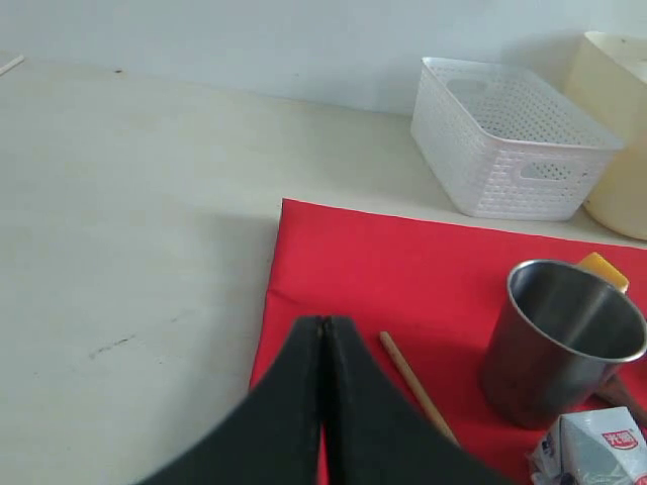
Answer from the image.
1. Sweeping sideways from the photo's centre, which direction gets you to the edge without ever passing the white basket located at (513, 152), left or right?
Options: left | right
left
2. Poking the cloth located at (426, 282) so it moves toward the image's vertical centre line: right or left side?
Options: left | right
right
3. Suppose two grippers wait at opposite side edges of the image. Which one, left or right, has the longer reach to the cup?
Options: left | right
left
